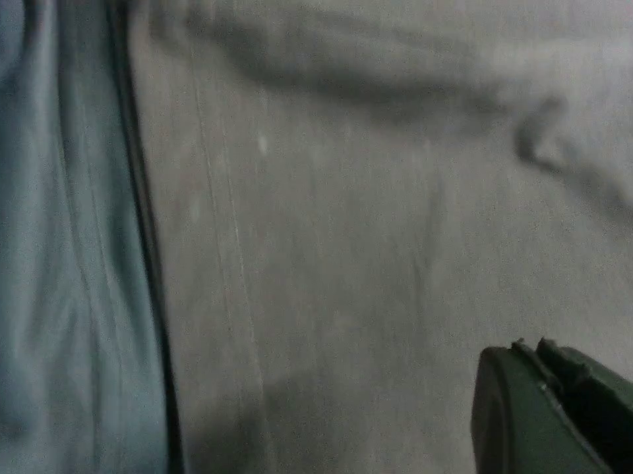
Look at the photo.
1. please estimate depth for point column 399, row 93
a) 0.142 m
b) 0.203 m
b
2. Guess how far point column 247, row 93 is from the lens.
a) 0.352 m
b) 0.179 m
b
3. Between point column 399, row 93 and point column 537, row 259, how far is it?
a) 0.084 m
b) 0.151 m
a
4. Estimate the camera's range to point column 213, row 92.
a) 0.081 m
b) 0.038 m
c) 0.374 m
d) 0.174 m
d
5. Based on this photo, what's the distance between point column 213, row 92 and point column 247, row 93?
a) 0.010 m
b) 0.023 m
a
